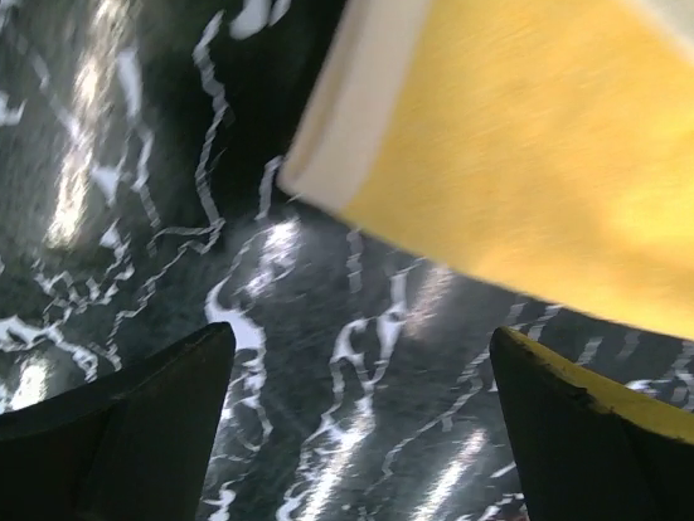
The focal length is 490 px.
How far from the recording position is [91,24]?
0.14m

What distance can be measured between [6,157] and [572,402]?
16.5cm

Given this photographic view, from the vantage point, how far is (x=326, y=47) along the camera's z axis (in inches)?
5.93

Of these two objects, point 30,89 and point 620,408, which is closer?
point 620,408

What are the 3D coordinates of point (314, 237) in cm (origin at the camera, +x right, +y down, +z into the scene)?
(-1.2, -0.8, 17.9)

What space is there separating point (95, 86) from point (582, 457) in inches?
6.11

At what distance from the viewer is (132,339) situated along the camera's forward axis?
0.18m

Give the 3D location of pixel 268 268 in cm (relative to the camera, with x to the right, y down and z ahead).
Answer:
(-2.8, 0.3, 18.1)

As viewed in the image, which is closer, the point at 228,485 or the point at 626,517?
the point at 626,517

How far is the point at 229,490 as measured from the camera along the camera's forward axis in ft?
0.76

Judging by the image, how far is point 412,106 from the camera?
6.10 inches

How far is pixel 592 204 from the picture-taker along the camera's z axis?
0.18 m

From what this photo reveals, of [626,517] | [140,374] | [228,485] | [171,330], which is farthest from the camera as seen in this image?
[228,485]

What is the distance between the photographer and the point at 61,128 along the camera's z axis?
0.15 metres

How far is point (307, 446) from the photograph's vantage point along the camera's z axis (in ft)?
0.75

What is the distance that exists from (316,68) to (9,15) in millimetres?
81

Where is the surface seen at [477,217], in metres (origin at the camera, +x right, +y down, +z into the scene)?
(0.047, -0.015, 0.173)

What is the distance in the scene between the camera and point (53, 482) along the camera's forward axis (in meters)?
0.07

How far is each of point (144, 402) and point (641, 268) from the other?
7.70 inches

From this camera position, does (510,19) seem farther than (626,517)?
Yes

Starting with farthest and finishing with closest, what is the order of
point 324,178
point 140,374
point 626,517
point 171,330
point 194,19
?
1. point 171,330
2. point 324,178
3. point 194,19
4. point 140,374
5. point 626,517

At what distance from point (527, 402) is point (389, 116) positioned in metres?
0.09

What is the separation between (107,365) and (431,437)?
152 mm
